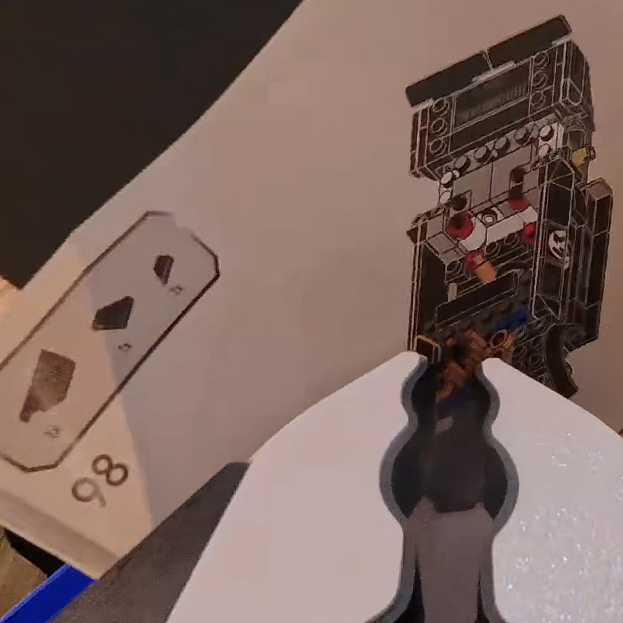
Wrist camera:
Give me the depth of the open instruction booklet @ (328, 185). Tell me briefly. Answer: Looks like 0.144 meters.
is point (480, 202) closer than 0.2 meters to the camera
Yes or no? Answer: yes
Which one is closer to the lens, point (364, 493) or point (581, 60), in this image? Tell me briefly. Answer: Point (364, 493), by the look of it.
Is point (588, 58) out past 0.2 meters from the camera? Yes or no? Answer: no
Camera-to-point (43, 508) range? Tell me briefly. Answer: Around 0.138 meters.
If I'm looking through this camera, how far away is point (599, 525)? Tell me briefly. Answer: Depth: 0.073 meters.
